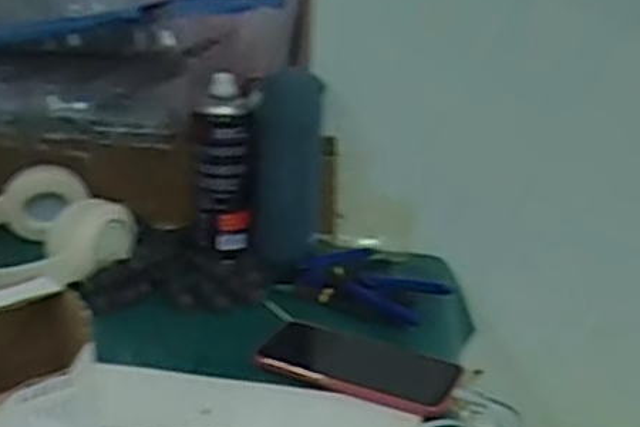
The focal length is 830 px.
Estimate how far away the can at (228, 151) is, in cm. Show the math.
Edges: (231, 73), (214, 252)
Real size across the view ≈ 18.0 cm
Apparent size = √((231 - 214)² + (252 - 73)²) = 180 px
Depth = focal length × real size / apparent size = 830 × 18.0 / 180 = 83.0 cm
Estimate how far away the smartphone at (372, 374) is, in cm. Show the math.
Edges: (262, 344), (451, 399)
Real size across the view ≈ 15.9 cm
Apparent size = √((451 - 262)² + (399 - 344)²) = 197 px
Depth = focal length × real size / apparent size = 830 × 15.9 / 197 = 67.0 cm
